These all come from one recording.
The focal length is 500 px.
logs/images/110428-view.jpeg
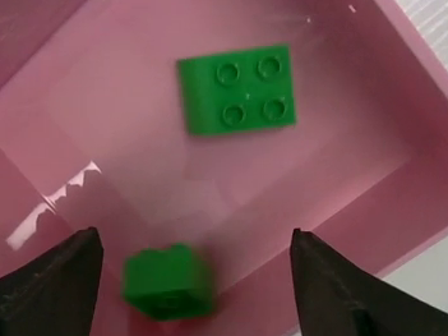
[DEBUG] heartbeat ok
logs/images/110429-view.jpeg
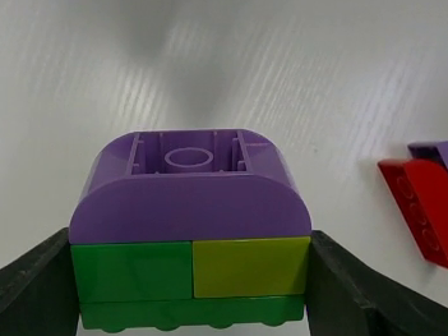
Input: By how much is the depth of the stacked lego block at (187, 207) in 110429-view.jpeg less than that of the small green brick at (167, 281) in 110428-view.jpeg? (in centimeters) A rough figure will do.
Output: 9 cm
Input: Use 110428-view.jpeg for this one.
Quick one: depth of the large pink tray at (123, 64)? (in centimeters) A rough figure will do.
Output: about 22 cm
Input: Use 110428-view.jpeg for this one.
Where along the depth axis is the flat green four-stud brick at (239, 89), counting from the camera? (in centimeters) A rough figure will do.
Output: about 20 cm
